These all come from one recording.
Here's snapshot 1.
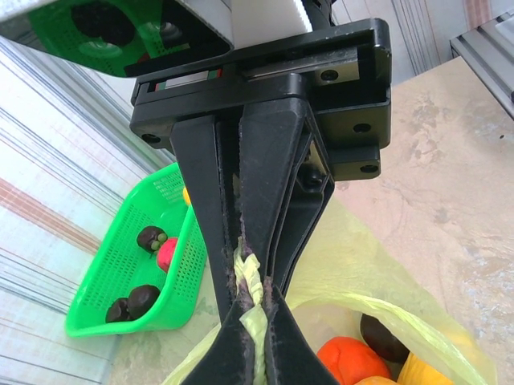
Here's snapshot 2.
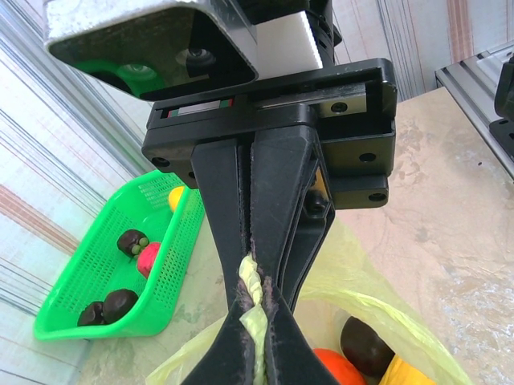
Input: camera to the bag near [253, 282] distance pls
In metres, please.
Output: 0.09
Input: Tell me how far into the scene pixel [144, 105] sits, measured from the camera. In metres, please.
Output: 0.75
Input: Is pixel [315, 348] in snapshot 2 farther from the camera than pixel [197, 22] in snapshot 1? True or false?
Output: true
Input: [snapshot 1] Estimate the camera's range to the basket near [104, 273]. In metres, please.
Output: 0.64
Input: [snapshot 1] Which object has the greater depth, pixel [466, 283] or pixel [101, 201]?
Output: pixel [101, 201]
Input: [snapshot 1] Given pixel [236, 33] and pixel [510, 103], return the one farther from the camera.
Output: pixel [510, 103]
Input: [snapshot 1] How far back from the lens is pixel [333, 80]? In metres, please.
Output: 0.11
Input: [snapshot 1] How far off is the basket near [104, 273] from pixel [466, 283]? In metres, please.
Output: 0.62
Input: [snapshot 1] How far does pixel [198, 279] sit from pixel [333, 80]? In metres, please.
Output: 0.50
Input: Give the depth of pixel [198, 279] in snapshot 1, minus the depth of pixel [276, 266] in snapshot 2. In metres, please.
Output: 0.46
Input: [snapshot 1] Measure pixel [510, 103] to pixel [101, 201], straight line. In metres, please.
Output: 0.77
